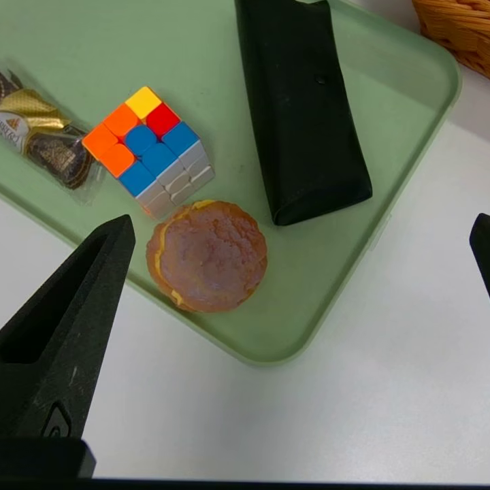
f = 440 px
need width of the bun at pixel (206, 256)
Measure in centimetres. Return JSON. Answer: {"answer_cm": 7.3}
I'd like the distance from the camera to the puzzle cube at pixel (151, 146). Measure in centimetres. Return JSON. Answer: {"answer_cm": 27.7}
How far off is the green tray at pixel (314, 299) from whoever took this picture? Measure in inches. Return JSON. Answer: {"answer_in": 12.0}
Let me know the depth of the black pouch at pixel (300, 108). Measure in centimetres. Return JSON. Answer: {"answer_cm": 29.4}
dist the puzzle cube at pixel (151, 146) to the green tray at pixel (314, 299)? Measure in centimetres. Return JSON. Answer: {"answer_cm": 14.8}
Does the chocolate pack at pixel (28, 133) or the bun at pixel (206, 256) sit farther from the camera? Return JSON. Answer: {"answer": "chocolate pack"}
